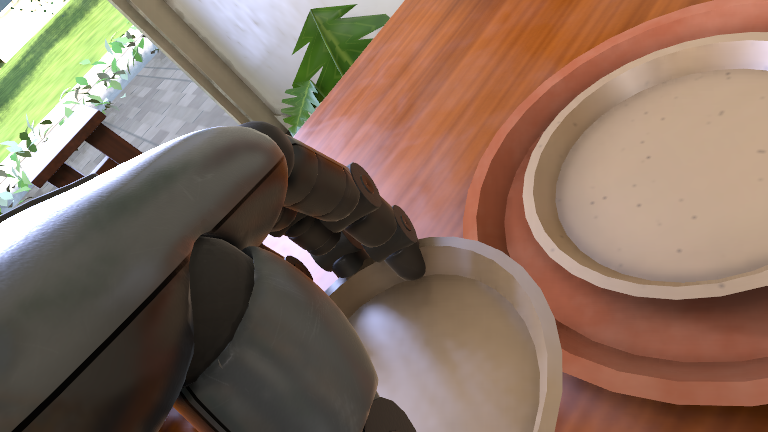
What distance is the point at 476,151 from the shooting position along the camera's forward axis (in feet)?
1.120

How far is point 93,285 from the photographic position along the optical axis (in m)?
0.066

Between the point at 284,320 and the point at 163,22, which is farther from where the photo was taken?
the point at 163,22

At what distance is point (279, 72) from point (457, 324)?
1.720m

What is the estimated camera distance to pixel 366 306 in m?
0.208

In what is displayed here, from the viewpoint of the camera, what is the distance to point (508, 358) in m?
0.163

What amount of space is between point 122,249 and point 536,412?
4.67 inches

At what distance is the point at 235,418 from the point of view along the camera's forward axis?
0.276 feet

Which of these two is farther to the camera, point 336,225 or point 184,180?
point 336,225

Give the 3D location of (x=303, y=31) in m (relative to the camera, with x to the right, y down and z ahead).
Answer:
(-0.130, -0.298, 0.876)

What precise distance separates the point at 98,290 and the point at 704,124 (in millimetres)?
257

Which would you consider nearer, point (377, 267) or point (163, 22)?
point (377, 267)

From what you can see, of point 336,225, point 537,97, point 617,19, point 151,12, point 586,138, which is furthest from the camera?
point 151,12

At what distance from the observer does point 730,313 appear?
19.7 centimetres

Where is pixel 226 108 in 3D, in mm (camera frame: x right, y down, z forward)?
(-624, -426, 2148)

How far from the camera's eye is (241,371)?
0.270 feet

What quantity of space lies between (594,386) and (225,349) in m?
0.178

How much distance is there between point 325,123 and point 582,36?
0.226 metres

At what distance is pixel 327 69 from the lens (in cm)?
90.3

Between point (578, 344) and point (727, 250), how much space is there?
0.066m

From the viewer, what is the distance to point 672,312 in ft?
0.686

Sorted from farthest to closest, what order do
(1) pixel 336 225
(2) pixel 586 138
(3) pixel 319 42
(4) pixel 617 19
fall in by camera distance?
(3) pixel 319 42 > (4) pixel 617 19 > (2) pixel 586 138 > (1) pixel 336 225

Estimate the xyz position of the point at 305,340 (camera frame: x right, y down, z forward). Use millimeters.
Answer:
(-13, 20, 87)
